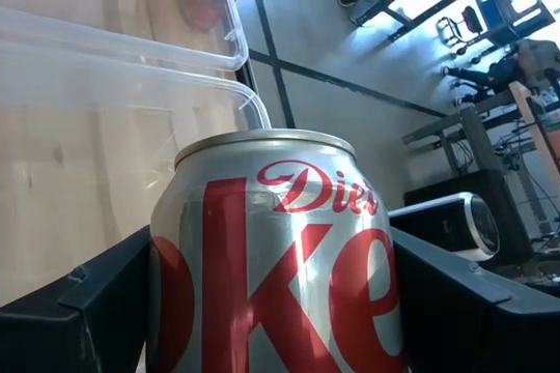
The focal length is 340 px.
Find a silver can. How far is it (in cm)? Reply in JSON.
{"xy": [275, 263], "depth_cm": 7.1}
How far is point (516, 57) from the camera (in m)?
3.036
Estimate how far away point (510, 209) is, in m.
2.048
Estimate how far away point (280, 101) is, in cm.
197.8
